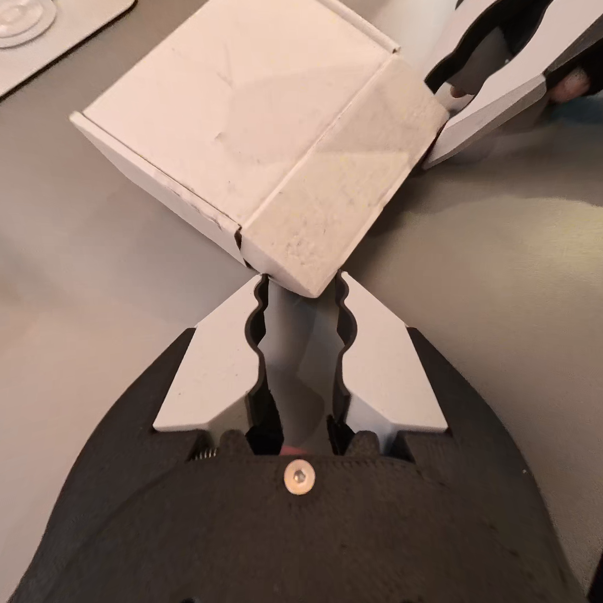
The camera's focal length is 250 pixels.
Input: Please tell me the depth of the table located at [81, 293] as seen from the camera.
Output: 17.8 centimeters.
Input: Please tell me the depth of the white mailer box located at [235, 107] as seen from the camera.
Output: 13.3 centimeters.
Input: Please tell me the depth of point [284, 333] as seen from the camera.
Output: 15.9 centimeters.
Input: Please tell me the depth of the pale mat located at [65, 49] as seen from the camera.
Output: 26.0 centimeters.
Input: Please tell me the depth of point [7, 51] as seen from the camera.
Output: 26.6 centimeters.
